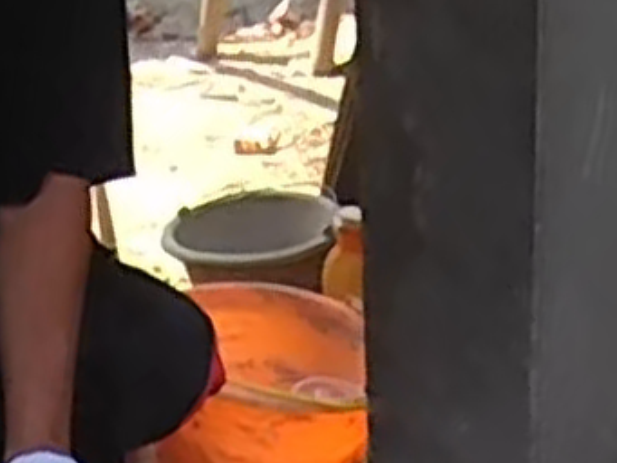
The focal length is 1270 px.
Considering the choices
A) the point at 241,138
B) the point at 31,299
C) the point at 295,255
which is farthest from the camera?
the point at 241,138

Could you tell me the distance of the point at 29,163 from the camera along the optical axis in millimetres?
1192

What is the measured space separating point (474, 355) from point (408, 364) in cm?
6.7

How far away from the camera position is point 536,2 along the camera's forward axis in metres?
0.84

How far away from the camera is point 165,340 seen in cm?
107.8

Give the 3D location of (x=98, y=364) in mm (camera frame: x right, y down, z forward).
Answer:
(-180, 114, 1078)

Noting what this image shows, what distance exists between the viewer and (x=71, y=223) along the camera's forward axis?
1060 millimetres

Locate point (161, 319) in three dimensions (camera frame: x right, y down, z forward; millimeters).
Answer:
(-125, 75, 1077)

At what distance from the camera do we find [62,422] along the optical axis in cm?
100.9

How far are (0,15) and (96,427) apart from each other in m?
0.38

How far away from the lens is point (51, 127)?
1.19m

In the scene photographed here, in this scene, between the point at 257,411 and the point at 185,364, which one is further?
the point at 257,411

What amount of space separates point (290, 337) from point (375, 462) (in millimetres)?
393

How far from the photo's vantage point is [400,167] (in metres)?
0.95

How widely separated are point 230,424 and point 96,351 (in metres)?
0.21

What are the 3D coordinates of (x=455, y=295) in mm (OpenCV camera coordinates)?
(111, 49, 969)

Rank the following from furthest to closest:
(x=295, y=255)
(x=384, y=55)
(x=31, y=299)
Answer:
1. (x=295, y=255)
2. (x=31, y=299)
3. (x=384, y=55)

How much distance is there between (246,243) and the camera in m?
1.67

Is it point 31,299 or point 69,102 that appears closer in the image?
point 31,299

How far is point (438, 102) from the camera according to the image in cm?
90.8

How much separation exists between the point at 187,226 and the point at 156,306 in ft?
2.22

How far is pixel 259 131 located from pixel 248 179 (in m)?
0.22

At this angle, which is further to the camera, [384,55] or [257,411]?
[257,411]
